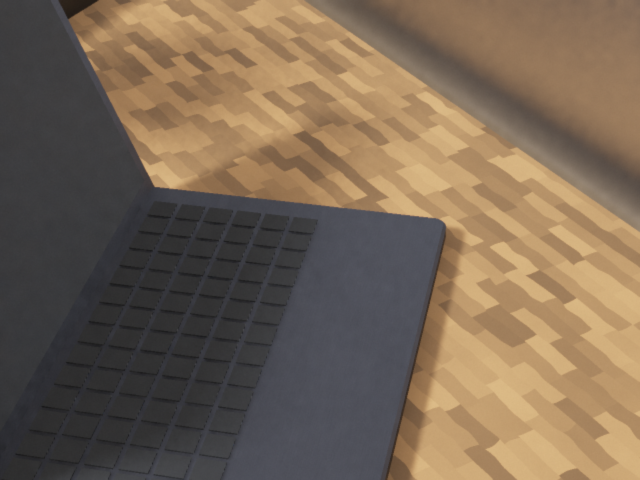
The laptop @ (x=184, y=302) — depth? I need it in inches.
33.5

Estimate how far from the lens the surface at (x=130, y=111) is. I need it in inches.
41.8

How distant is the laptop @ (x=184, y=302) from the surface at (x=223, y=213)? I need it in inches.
3.8

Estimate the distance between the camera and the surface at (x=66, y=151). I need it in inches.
34.0

